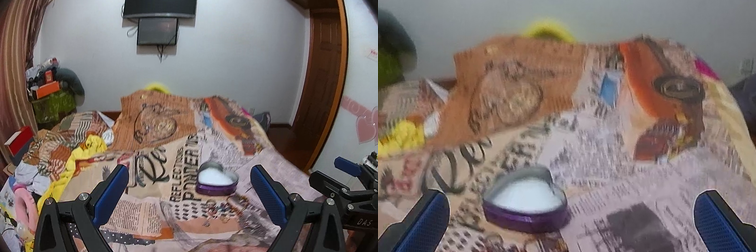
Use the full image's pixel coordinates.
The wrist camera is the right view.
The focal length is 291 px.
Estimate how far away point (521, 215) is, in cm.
30.3
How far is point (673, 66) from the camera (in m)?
0.797
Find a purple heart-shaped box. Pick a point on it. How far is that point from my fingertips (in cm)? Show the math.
Where the fingertips would meet: at (571, 192), depth ≈ 12.9 cm
Purple heart-shaped box: at (527, 204), depth ≈ 33.3 cm
Ahead = object depth - fingertip depth = 33.3 - 12.9 = 20.4 cm
Right of the fingertips ≈ -5.0 cm
Down from the fingertips ≈ 7.3 cm
Total distance = √(ahead² + right² + down²) = √(20.4² + (-5.0)² + 7.3²) = 22.2 cm
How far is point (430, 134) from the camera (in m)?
0.762
